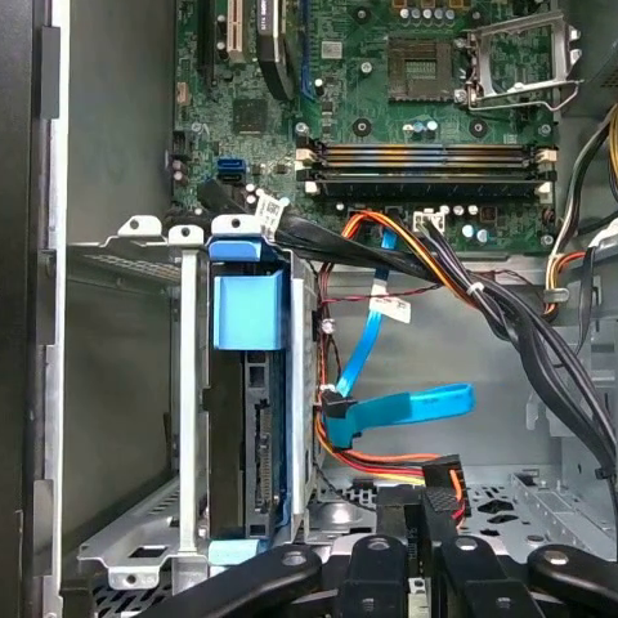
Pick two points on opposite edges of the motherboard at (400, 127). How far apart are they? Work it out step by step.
True span ≈ 24.2 cm
Endpoints: (175, 127), (555, 127)
Span in the image = 555 − 175 = 380 px
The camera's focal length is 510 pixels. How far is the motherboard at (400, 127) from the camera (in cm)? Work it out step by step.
Depth = focal length × true span / span in the image = 510 × 24.2 / 380 = 32.5 cm
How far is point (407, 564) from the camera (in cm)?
10.6
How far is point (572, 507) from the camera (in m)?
0.286
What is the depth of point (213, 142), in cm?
32.2
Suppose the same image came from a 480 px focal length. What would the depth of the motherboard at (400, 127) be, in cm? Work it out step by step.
Depth = focal length × true span / span in the image = 480 × 24.2 / 380 = 30.6 cm
